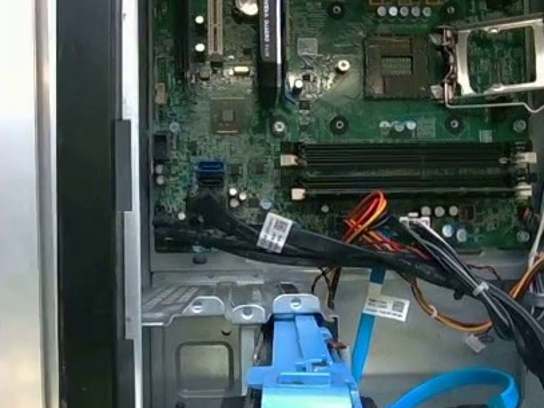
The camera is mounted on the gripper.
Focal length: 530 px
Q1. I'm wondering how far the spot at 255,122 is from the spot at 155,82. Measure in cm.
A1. 6.9 centimeters

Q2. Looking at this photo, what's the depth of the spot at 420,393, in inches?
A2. 9.8 inches

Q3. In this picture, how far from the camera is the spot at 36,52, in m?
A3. 0.356 meters

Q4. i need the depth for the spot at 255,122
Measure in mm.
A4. 340 millimeters

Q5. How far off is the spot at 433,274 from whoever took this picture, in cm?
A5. 28.4 centimeters

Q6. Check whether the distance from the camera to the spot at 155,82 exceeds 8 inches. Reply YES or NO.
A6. YES

